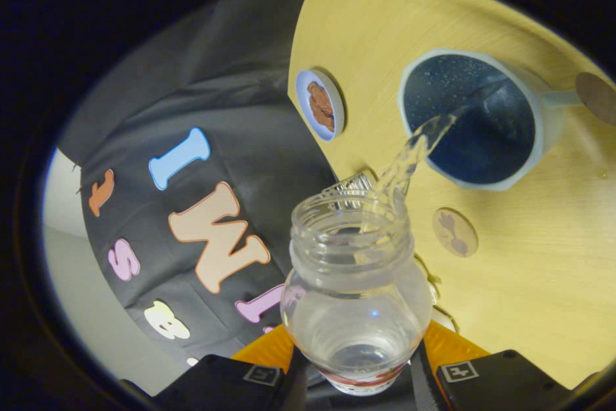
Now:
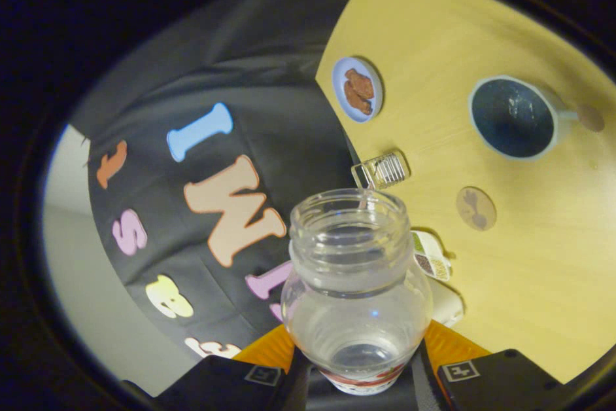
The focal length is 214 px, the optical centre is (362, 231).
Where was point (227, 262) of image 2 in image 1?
[216, 289]
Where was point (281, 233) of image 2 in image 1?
[265, 260]
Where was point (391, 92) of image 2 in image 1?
[351, 105]
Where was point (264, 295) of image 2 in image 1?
[255, 319]
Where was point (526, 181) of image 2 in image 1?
[507, 200]
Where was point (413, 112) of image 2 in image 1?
[375, 127]
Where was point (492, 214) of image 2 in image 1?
[472, 239]
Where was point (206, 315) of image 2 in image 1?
[203, 337]
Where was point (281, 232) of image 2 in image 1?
[265, 258]
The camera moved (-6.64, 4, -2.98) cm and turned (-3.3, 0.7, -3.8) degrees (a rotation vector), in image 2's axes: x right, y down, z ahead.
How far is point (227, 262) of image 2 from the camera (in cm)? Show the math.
In image 1: (216, 289)
Lens distortion: too large to triangulate
Depth ≈ 67.3 cm
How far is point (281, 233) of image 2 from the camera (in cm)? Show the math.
In image 1: (265, 260)
Lens distortion: too large to triangulate
Depth ≈ 71.7 cm
